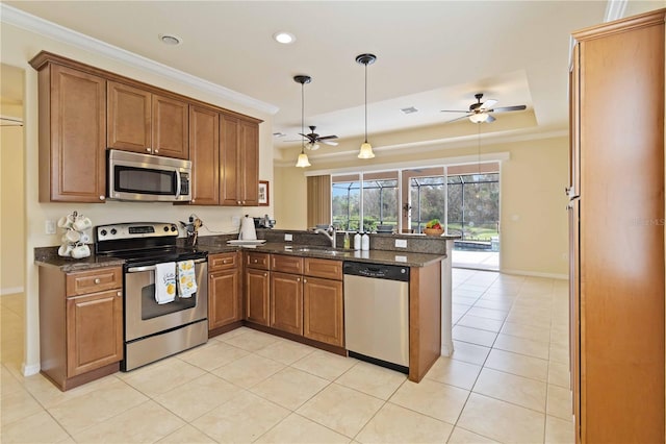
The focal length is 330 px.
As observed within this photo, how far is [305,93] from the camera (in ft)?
13.9

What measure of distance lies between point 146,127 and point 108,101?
1.15 ft

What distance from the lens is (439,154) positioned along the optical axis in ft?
24.3

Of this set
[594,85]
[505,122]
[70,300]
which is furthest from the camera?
[505,122]

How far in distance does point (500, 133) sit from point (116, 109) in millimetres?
6255

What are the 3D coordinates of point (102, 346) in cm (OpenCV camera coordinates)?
(-176, 95, 254)

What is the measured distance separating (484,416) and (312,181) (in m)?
8.03

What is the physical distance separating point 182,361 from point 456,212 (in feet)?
20.4

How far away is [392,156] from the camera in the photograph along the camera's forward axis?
802cm

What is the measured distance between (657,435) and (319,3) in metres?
3.04

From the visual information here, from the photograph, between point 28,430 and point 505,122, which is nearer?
point 28,430

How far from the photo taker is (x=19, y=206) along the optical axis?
5094mm

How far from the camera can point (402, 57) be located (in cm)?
326

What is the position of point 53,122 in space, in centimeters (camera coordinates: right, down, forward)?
(-214, -76, 255)

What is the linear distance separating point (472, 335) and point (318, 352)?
1.66 meters

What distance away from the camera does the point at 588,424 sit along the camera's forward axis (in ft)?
4.90

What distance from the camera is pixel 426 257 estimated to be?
109 inches

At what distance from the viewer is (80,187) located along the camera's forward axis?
270 cm

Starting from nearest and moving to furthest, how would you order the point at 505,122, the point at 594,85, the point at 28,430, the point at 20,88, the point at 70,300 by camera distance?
the point at 594,85 < the point at 28,430 < the point at 70,300 < the point at 20,88 < the point at 505,122

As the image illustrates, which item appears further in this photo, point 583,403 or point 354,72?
point 354,72

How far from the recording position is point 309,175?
9609 millimetres

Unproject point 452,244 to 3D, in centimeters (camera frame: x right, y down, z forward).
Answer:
(111, 21, 308)

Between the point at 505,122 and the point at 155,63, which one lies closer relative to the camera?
the point at 155,63
